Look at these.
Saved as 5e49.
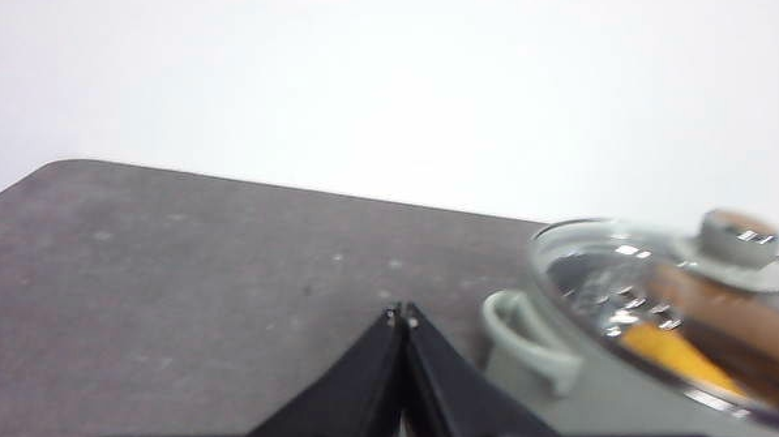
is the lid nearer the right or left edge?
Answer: Right.
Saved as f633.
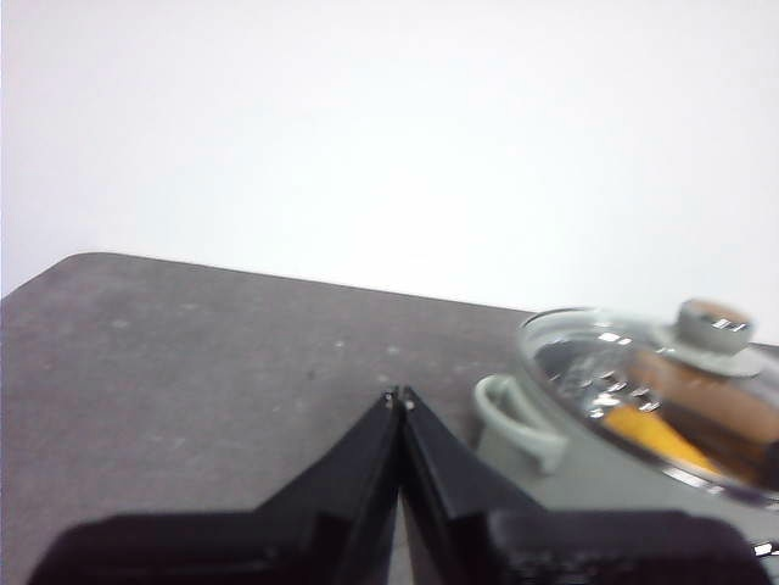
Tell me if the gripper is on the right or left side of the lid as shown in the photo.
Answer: Left.
